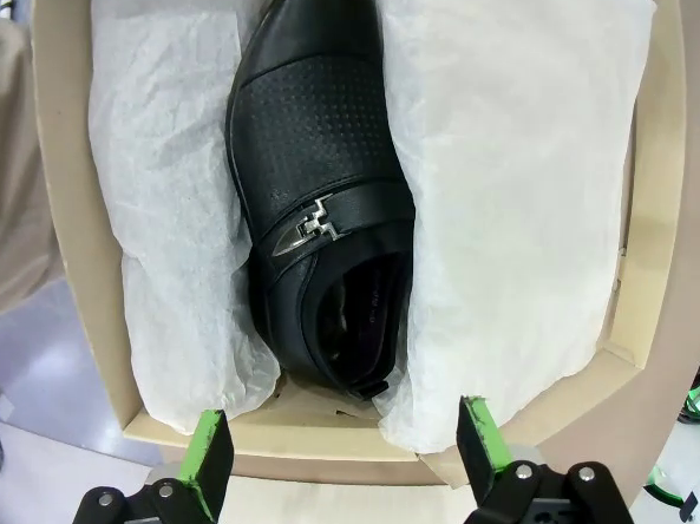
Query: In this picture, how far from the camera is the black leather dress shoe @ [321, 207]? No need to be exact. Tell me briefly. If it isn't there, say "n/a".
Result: The camera is 9 in from the black leather dress shoe @ [321, 207].
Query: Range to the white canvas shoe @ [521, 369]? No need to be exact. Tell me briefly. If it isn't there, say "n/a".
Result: n/a
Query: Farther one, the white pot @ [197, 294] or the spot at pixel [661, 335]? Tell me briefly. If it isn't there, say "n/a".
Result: n/a
